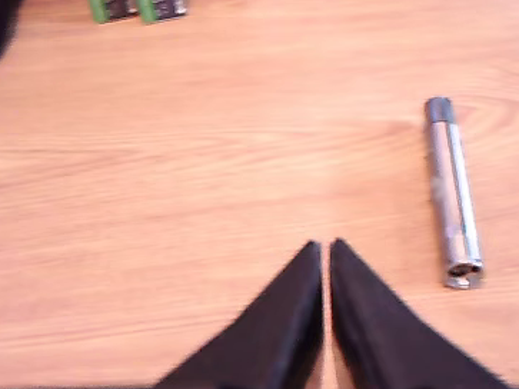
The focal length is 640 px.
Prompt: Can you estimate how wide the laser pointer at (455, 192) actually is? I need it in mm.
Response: 17 mm

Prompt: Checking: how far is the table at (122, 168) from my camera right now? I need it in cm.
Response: 33.9 cm

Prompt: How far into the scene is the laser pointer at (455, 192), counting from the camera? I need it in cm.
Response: 28.5 cm

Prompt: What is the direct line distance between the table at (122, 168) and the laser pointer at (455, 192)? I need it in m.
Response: 0.171 m

